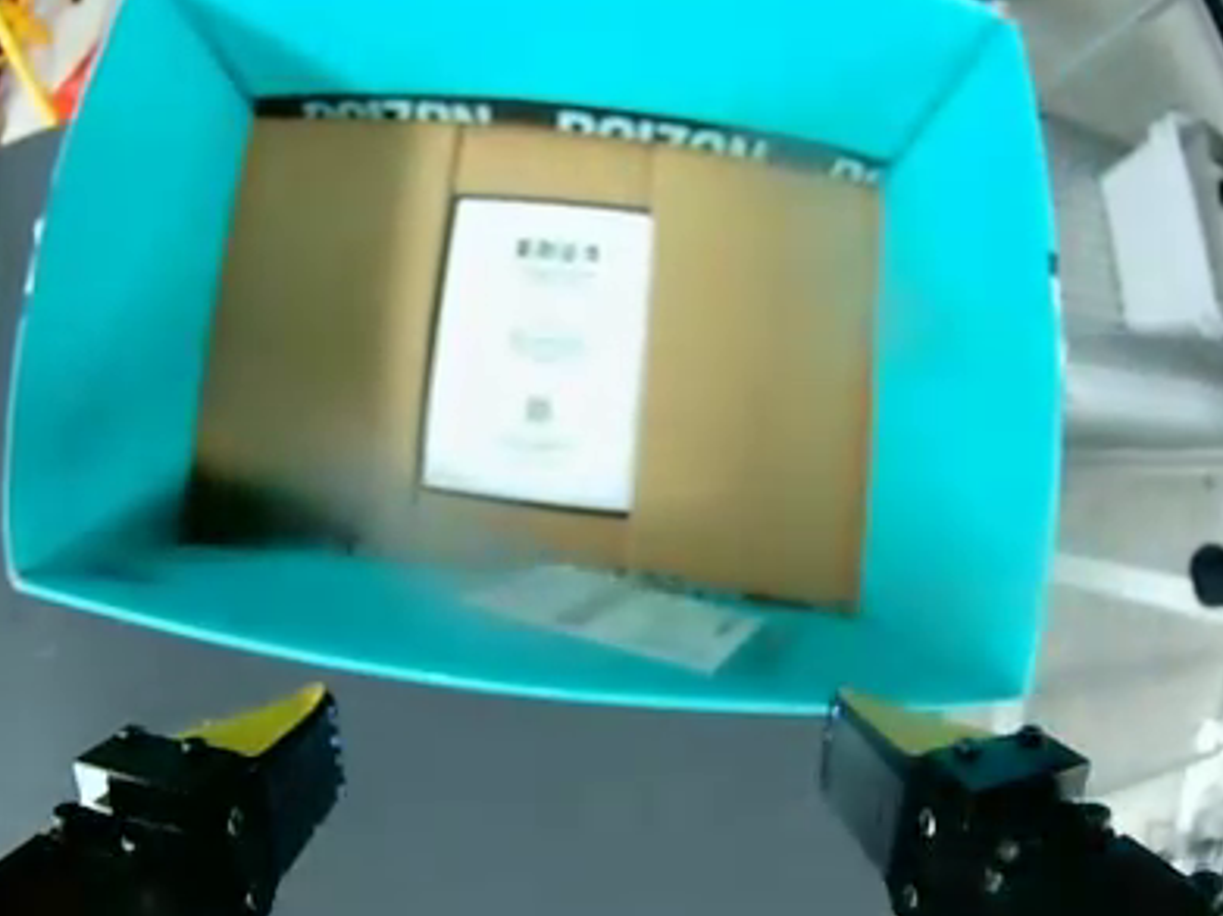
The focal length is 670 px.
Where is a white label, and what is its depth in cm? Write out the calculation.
Location: (539, 348)
Edge pixels: (525, 501), (552, 205)
Span in the image = √((552 - 525)² + (501 - 205)²) = 297 px
Real span ≈ 16.1 cm
Depth = focal length · real span / span in the image = 670 · 16.1 / 297 = 36.3 cm
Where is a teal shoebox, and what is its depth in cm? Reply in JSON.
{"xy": [233, 29], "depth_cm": 24.9}
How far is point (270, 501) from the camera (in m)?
0.34
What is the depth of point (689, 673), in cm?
21.3
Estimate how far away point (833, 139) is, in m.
0.31
